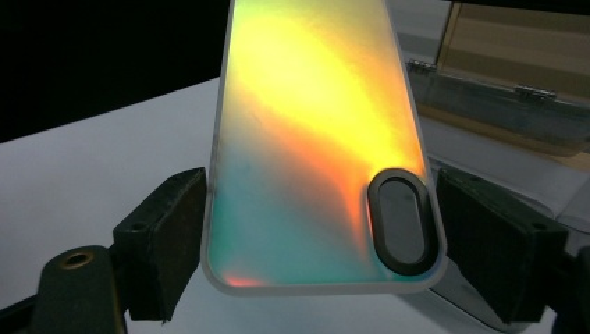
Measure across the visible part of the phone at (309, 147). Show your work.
Real span ≈ 6.9 cm
Edge pixels: (213, 147), (420, 147)
Span in the image = 420 - 213 = 207 px
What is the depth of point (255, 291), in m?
0.086
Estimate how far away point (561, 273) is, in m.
0.063
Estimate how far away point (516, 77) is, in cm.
116.5
